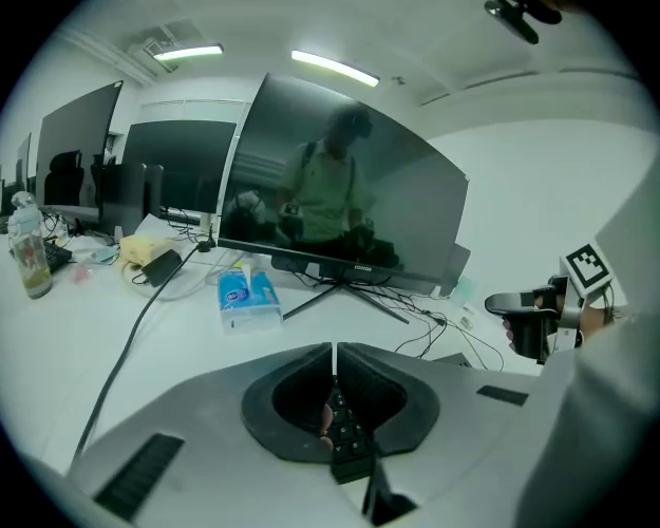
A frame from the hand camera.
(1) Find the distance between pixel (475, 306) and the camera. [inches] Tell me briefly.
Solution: Pixel (475, 306) has a depth from the camera of 41.6 inches.
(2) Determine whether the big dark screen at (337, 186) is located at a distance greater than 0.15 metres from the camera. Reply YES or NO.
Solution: YES
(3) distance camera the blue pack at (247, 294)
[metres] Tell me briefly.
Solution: The range from the camera to the blue pack at (247, 294) is 0.239 metres.
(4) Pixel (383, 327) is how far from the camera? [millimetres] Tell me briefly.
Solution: The range from the camera to pixel (383, 327) is 346 millimetres.
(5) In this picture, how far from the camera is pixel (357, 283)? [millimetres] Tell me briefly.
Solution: Seen from the camera, pixel (357, 283) lies at a depth of 506 millimetres.
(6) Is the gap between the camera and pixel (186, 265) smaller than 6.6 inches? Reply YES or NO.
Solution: NO
